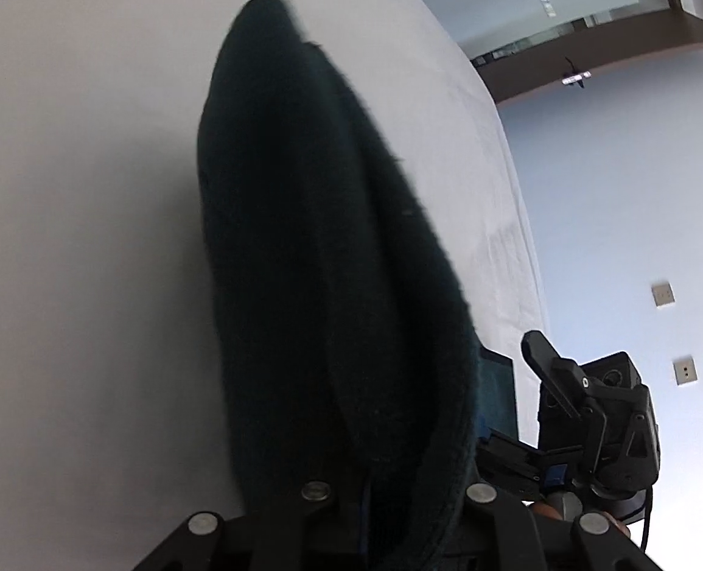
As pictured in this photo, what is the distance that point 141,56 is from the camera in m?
0.172

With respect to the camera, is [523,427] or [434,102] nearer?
[523,427]

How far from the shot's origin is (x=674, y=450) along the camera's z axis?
2.684 ft

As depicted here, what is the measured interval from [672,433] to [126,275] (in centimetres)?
146.2

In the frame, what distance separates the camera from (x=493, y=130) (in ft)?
2.924

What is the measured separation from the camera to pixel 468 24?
2.683 meters

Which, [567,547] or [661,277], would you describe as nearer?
[567,547]

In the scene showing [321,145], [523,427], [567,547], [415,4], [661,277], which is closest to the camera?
[567,547]

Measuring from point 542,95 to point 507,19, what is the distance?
162.0 cm

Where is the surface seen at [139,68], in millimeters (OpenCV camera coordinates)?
(-130, -132, 170)

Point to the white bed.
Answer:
(62, 268)

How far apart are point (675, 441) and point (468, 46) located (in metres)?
3.527

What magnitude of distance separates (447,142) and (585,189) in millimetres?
1313

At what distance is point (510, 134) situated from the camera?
6.095 feet

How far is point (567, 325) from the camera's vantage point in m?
1.301

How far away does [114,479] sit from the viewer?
0.110 m

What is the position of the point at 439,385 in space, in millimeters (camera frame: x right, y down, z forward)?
(21, 24, 85)

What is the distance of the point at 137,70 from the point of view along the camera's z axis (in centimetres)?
16.9
